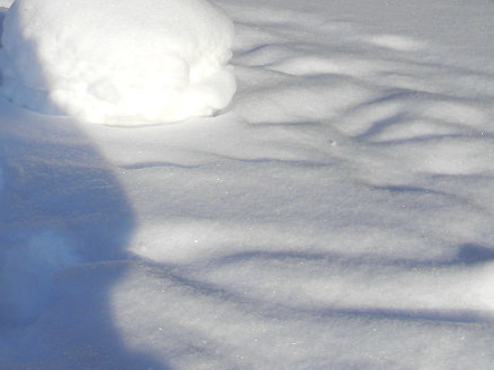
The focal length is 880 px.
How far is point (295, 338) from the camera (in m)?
1.790
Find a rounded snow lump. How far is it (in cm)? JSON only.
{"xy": [116, 48], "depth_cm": 261.2}
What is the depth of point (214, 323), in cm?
181.9
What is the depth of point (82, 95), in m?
2.622
